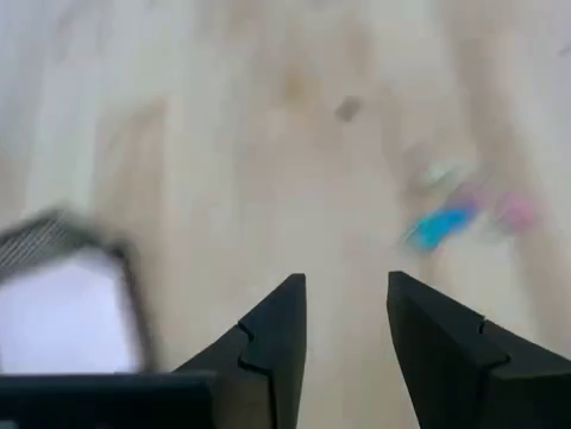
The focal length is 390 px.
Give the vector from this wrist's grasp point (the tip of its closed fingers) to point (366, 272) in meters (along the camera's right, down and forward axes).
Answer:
(0.025, 0.009, 0.086)

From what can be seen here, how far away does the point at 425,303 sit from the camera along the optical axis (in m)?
0.08

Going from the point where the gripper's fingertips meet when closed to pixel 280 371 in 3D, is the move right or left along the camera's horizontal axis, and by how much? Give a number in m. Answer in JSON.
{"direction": "left", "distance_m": 0.017}

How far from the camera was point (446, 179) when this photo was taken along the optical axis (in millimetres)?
202

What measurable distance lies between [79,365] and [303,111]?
18.0cm

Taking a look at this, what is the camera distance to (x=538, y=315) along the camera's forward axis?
17.3cm

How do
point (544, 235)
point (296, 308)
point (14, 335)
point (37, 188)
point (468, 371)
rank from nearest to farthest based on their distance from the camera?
point (468, 371) < point (296, 308) < point (544, 235) < point (14, 335) < point (37, 188)

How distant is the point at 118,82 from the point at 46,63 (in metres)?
0.06

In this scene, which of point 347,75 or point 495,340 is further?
point 347,75

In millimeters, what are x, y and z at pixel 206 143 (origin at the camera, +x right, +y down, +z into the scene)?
(-48, -43, 237)

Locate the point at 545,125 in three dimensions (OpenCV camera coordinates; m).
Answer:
(0.142, -0.048, 0.201)

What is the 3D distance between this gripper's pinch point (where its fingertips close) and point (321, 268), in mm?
91

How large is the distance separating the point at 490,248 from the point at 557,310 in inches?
1.58

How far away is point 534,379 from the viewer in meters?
0.04

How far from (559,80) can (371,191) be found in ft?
0.41

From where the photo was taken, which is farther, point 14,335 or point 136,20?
point 136,20

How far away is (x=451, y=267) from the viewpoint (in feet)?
0.61

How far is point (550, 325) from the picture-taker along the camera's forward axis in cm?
17.0

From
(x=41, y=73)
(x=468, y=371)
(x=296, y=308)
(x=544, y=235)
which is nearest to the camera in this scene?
(x=468, y=371)

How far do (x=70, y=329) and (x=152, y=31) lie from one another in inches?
7.96

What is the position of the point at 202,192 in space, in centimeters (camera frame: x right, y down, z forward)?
(-4.8, -1.3, 22.7)

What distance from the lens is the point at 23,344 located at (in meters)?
0.20

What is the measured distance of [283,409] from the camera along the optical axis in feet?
0.23

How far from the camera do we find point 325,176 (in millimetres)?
215

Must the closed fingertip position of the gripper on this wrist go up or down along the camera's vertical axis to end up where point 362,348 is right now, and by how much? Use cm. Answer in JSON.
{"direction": "down", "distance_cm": 4.4}

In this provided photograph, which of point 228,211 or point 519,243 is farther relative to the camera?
point 228,211

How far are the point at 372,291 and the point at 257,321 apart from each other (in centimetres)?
12.7
